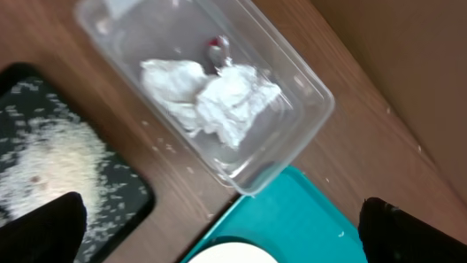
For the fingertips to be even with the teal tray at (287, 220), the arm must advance 10 inches.
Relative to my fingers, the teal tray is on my right.
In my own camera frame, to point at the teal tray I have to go down.
